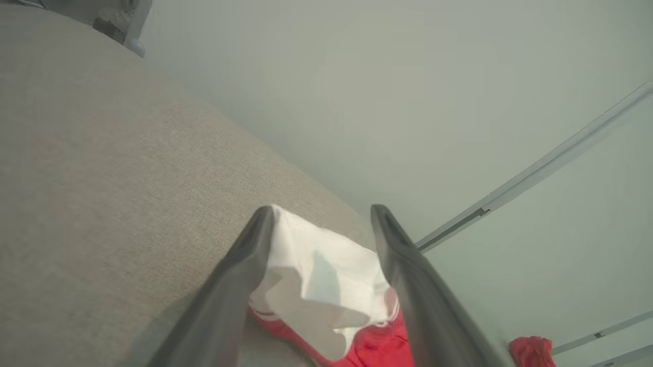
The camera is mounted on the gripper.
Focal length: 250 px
Which one is more distant from the lens: the spot at pixel (509, 30) or the spot at pixel (284, 174)? Use a full sentence. Of the spot at pixel (509, 30) and the spot at pixel (284, 174), the one sitting further away is the spot at pixel (509, 30).
Need depth of the spot at pixel (92, 226) from the camera. No need to be exact. Use a full sentence. The spot at pixel (92, 226) lies at roughly 147 mm from the camera.
From the viewpoint of this shot, is the spot at pixel (125, 239) under 340 mm away? Yes.
